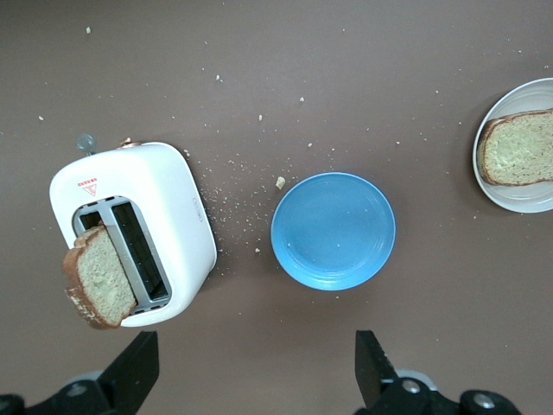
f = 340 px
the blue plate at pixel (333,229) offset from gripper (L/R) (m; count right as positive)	+0.10
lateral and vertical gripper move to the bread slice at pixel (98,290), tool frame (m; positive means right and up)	[-0.19, -0.04]
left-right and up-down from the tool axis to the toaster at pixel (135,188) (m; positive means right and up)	[-0.15, +0.07]
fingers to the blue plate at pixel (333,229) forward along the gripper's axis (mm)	387
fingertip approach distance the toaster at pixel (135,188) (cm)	22
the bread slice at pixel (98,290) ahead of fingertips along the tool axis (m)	0.19
